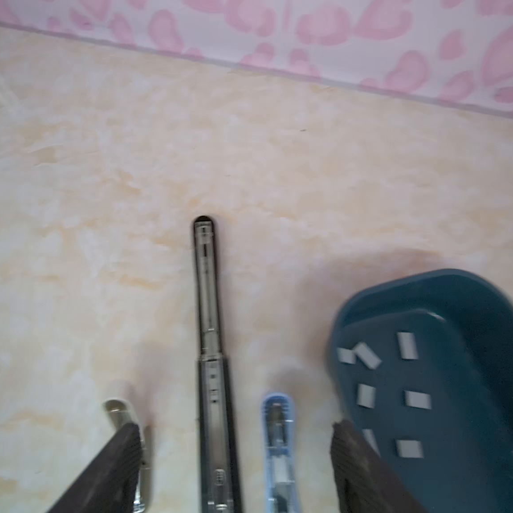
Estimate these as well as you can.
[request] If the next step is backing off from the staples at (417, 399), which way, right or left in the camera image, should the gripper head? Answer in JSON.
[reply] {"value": "left"}
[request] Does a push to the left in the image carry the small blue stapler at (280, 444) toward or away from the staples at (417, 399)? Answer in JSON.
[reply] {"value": "away from"}
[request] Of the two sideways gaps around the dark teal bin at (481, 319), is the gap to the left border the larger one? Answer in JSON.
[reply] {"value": "yes"}
